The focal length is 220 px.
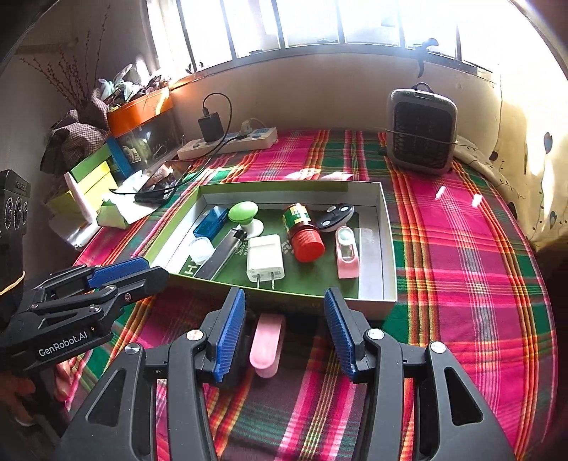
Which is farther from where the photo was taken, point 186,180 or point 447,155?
point 186,180

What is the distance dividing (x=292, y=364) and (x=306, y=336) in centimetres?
2.6

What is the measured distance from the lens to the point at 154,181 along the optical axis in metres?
0.376

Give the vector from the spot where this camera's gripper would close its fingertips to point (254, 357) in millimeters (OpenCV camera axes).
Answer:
(-21, 45, 3)

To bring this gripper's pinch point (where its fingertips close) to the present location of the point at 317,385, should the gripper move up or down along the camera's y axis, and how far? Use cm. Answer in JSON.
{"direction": "down", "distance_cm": 7.0}

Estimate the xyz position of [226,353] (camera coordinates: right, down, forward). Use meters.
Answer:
(-0.022, 0.045, 0.075)

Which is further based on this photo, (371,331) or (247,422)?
(247,422)

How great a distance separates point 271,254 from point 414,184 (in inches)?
9.58

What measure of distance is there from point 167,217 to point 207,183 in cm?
9.8

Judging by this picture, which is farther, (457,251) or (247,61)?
(247,61)

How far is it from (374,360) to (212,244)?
22.3cm

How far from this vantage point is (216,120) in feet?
1.497

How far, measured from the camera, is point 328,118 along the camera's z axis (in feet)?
1.535

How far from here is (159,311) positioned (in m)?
0.194

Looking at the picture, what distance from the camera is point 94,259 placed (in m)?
0.280

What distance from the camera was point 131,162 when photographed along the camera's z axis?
54.2 cm

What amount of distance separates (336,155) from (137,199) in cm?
37.5

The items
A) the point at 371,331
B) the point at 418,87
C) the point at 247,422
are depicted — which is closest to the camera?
the point at 371,331

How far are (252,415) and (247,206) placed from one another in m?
0.202

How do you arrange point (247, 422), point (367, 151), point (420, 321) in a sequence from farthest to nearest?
point (367, 151) > point (420, 321) > point (247, 422)

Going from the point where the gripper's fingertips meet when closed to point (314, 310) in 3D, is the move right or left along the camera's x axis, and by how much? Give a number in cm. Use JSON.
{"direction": "right", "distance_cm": 2.4}

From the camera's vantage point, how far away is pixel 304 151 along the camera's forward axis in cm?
40.1

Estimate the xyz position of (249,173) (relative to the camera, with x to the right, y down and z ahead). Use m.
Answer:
(-0.056, -0.109, 0.355)

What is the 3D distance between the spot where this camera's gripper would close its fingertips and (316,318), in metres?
0.057

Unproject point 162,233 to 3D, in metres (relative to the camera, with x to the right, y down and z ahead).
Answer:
(-0.141, -0.005, 0.230)

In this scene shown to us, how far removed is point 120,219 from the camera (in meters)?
0.305

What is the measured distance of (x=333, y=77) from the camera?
391 mm
